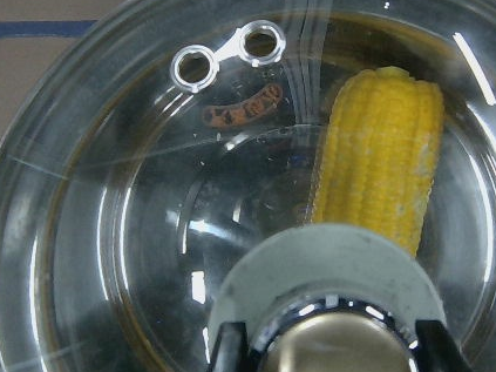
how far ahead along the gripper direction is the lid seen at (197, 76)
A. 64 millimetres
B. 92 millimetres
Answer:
A. 64 millimetres
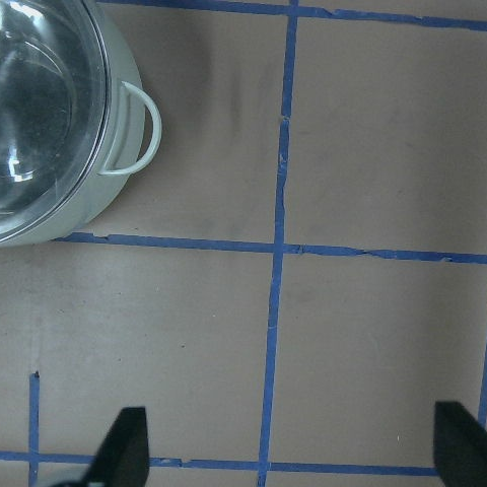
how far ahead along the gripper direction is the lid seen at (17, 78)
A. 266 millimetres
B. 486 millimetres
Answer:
A. 266 millimetres
